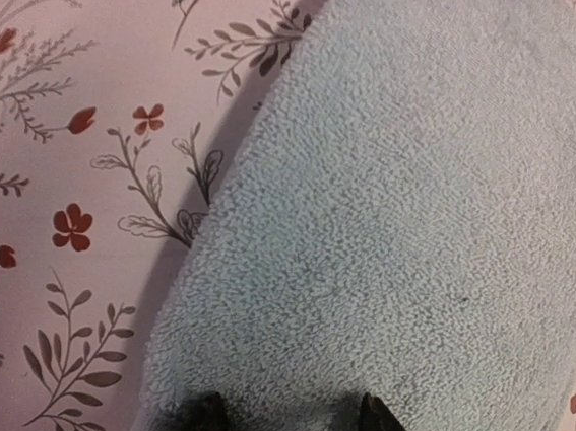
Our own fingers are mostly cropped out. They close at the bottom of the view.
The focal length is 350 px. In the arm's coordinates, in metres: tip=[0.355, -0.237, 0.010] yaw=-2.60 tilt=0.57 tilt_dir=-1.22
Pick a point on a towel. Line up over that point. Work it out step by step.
Towel: pixel (399, 246)
Going straight down, the gripper lands at: (292, 412)
Offset right in the picture ≈ 0.032 m
Offset up in the picture ≈ 0.049 m
Picture right, in the arm's axes = (cos(yaw), sin(yaw)) = (cos(-2.60), sin(-2.60)) = (-0.857, -0.516)
Picture up, in the arm's axes = (-sin(yaw), cos(yaw)) = (0.516, -0.857)
Move = offset right × picture right + offset up × picture up = 0.032 × (-0.857, -0.516) + 0.049 × (0.516, -0.857) = (-0.002, -0.059) m
Goal = tip + move = (0.355, -0.237) + (-0.002, -0.059) = (0.353, -0.296) m
Distance to move = √((-0.002)² + (-0.059)²) = 0.059 m
Lined up before moving (within 0.02 m)? 0.059 ≥ 0.02, so no
